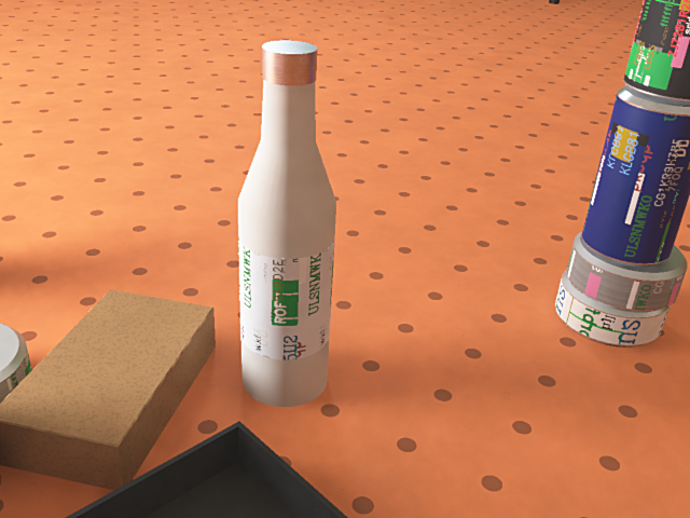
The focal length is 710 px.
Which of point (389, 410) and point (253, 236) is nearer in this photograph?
point (253, 236)

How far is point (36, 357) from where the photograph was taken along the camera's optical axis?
19.86 inches

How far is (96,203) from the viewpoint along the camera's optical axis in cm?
72.2

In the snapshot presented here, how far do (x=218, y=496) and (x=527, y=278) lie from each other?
355 mm

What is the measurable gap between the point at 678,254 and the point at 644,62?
16.0cm

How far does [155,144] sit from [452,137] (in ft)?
1.27

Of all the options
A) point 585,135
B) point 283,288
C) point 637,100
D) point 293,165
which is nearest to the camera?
point 293,165

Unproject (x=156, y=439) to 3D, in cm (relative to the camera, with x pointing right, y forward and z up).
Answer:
(-11.7, 44.0, -11.3)

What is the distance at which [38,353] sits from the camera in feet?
1.67

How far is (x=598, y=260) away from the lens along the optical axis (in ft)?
1.74

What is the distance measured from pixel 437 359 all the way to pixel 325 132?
491 mm

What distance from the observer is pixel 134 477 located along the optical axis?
41.5 centimetres

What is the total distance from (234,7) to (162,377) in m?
1.38

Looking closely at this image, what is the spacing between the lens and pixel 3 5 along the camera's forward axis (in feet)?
4.97

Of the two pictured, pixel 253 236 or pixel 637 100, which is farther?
pixel 637 100

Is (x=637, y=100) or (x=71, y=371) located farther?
(x=637, y=100)

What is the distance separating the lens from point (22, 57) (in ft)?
3.85

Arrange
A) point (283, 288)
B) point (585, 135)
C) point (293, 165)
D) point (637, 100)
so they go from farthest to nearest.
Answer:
point (585, 135), point (637, 100), point (283, 288), point (293, 165)

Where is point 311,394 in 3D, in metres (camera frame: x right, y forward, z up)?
(-0.023, 0.478, -0.092)

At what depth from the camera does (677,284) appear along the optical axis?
529mm

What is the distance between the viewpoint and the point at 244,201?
0.42 meters

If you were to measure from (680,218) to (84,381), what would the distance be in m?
0.42

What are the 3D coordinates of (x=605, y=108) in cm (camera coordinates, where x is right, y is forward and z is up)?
(40.8, 110.6, 23.6)
